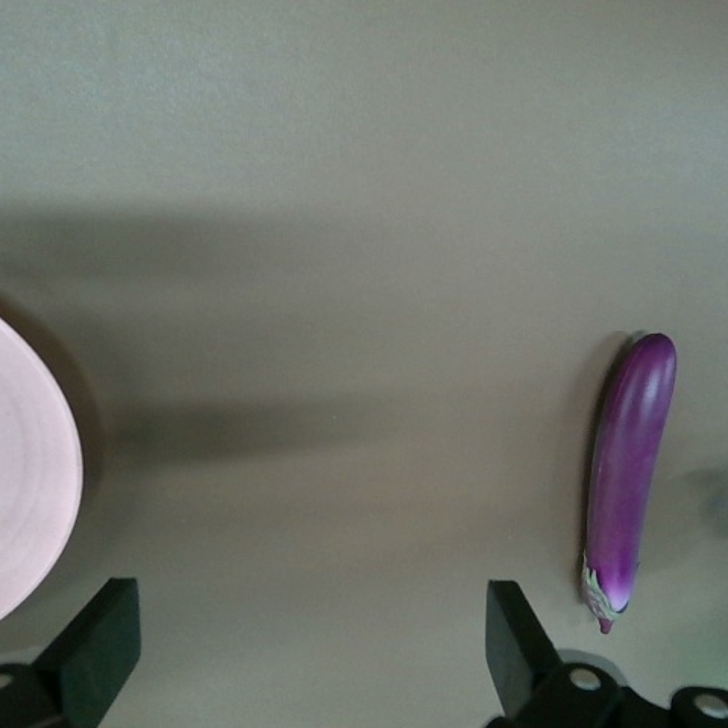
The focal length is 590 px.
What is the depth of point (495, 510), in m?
0.405
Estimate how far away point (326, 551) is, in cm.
36.6
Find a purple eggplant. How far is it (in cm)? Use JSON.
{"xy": [642, 379], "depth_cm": 37.1}
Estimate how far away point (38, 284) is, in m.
0.263
